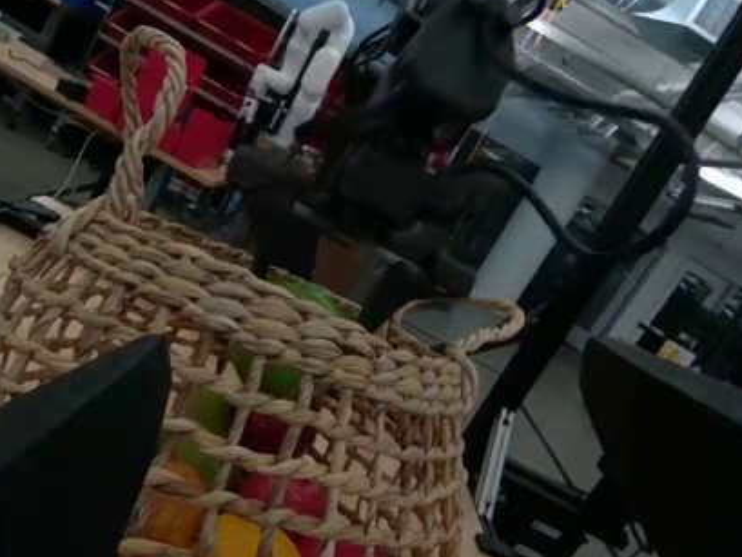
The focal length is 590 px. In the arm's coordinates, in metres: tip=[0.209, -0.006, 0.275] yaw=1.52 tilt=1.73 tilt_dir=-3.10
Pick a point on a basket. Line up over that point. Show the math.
Basket: at (242, 390)
Where the gripper would land: below the image
Offset right in the image ≈ -0.012 m
Offset up in the image ≈ 0.127 m
Image right, in the arm's axes = (cos(yaw), sin(yaw)) = (cos(1.52), sin(1.52)) = (0.051, 0.999)
Image up, in the arm's axes = (-sin(yaw), cos(yaw)) = (-0.999, 0.051)
Move = offset right × image right + offset up × image up = -0.012 × (0.051, 0.999) + 0.127 × (-0.999, 0.051) = (-0.127, -0.006) m
Target = tip + move = (0.209, -0.006) + (-0.127, -0.006) = (0.082, -0.012) m
Length of the move = √((-0.127)² + (-0.006)²) = 0.127 m
Already lined up (within 0.02 m)? 0.127 ≥ 0.02, so no
